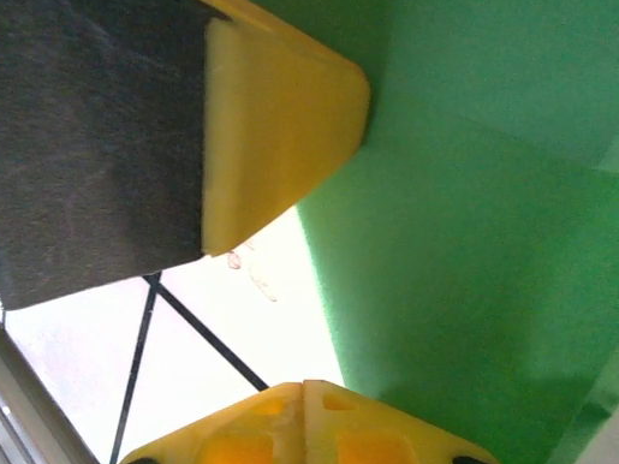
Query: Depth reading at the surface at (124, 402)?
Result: About 171 mm.
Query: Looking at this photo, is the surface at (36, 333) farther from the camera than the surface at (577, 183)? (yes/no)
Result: Yes.
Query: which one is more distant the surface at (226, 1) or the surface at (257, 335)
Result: The surface at (257, 335).
